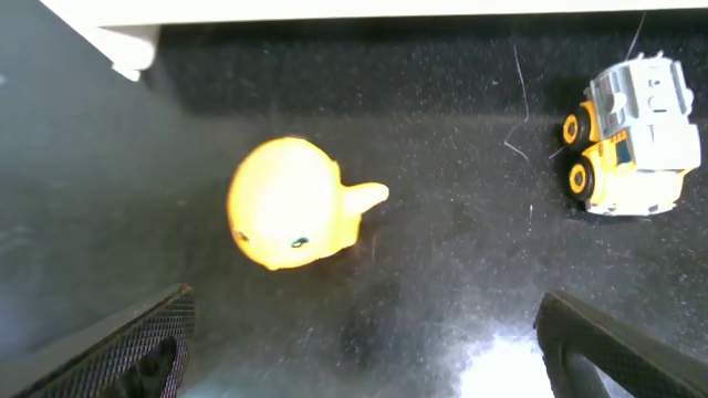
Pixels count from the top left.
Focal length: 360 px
Say which is nearer to the lens: pixel <322, 131> or pixel <605, 176>. Reply in plain English.
Answer: Pixel <605, 176>, by the look of it.
Which one is less deep in the scene, pixel <686, 77> or pixel <320, 217>? Reply in plain English.
Answer: Pixel <320, 217> is closer.
When you look at this photo, can you tell me which of the two, pixel <522, 251> or pixel <354, 61>, is positioned farther away from the camera that took it? Reply in plain English.
Answer: Pixel <354, 61>, it's more distant.
Give me the depth of pixel <437, 199>. [cm] Reply in plain English.
Answer: I'd say 30 centimeters.
Give an estimate of the distance between pixel <522, 251> and pixel <322, 131>. [cm] Reply in plain English.
Answer: Approximately 20 centimeters.
Taking depth into account, what's the distance between pixel <686, 77> and pixel <437, 199> (cm)? Reply in plain English.
Answer: roughly 24 centimeters
